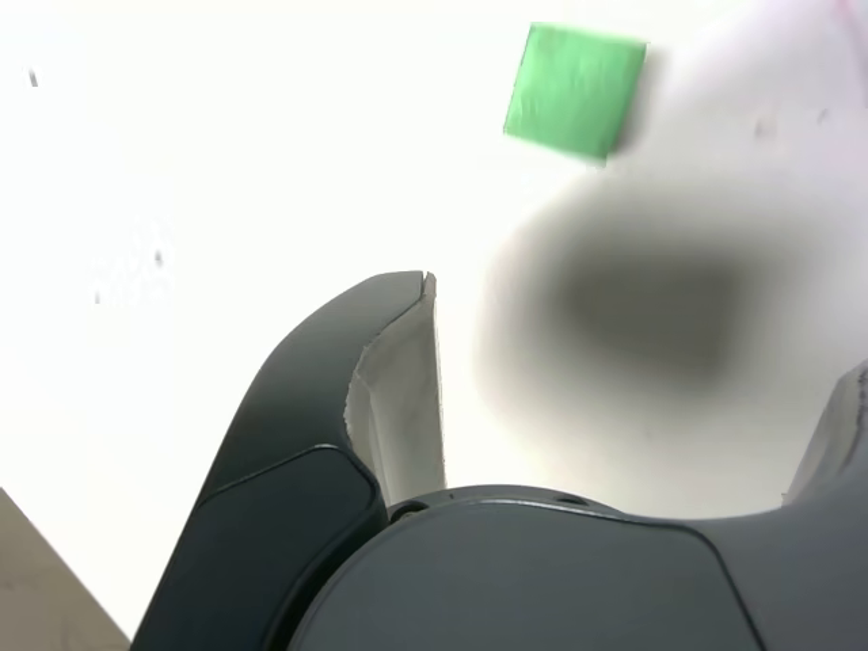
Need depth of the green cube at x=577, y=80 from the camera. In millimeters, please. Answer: about 182 millimeters
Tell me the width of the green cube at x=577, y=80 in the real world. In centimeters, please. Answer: about 4.0 centimeters
